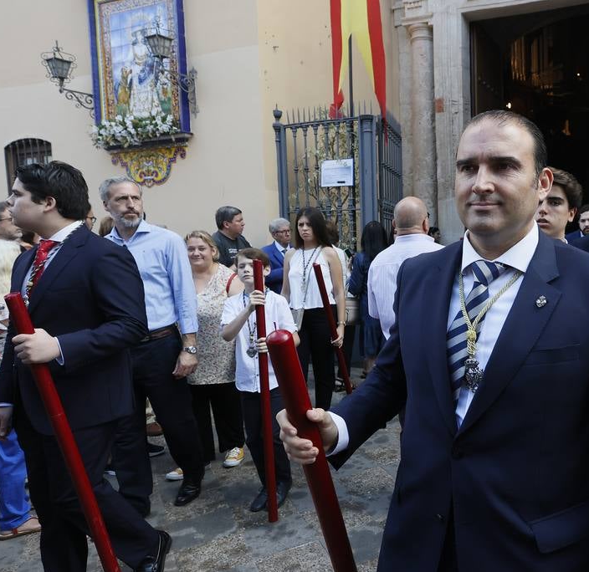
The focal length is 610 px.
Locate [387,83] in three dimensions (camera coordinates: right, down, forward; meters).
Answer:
(1.65, -3.58, 10.71)

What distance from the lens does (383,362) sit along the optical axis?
1732mm

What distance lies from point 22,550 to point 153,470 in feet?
3.85

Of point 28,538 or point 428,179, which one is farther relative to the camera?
point 428,179

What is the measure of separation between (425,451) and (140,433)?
2.60 m

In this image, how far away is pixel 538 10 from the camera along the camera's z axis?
9.84 meters

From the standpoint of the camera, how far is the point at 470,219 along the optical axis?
145 cm

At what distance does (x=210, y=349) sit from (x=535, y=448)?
3.17m

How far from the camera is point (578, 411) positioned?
1.33 m

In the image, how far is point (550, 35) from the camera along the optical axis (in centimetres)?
1494

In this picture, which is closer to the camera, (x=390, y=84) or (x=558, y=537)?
(x=558, y=537)

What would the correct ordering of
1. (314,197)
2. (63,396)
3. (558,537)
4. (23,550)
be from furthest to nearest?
1. (314,197)
2. (23,550)
3. (63,396)
4. (558,537)

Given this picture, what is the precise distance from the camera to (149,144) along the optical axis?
9237 millimetres

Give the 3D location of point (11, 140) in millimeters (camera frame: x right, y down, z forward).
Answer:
(-4787, -2462, 10602)

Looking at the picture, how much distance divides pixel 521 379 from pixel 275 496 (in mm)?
2583

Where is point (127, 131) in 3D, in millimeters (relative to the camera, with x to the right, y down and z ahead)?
(-2458, -2282, 9157)

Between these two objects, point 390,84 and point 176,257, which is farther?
point 390,84

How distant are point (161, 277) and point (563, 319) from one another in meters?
2.90

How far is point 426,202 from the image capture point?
10568 millimetres

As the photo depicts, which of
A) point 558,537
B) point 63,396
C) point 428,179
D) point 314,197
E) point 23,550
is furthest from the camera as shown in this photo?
point 428,179

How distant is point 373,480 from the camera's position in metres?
4.07

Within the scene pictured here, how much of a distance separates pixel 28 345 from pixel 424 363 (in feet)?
5.20

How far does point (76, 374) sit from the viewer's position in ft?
8.80
